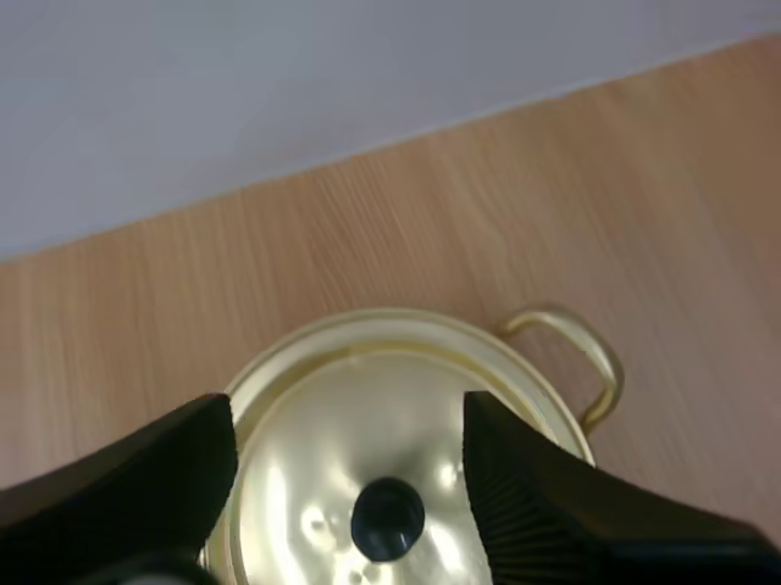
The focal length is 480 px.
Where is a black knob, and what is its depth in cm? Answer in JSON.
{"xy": [388, 518], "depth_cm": 16.0}
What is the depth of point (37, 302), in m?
0.295
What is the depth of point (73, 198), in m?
0.269
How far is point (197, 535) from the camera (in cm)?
10.4
